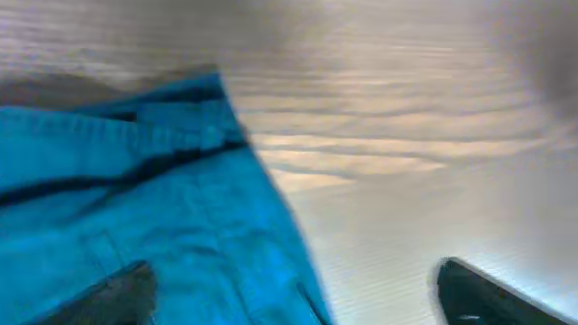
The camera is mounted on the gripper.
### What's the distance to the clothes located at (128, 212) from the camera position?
It's roughly 0.201 metres from the lens.

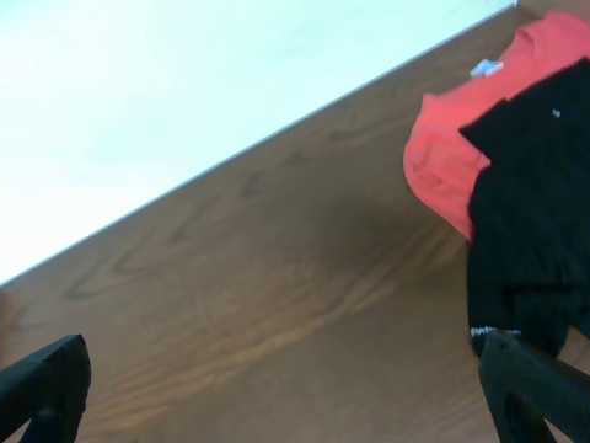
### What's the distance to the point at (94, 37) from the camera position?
It's roughly 0.466 metres from the lens.

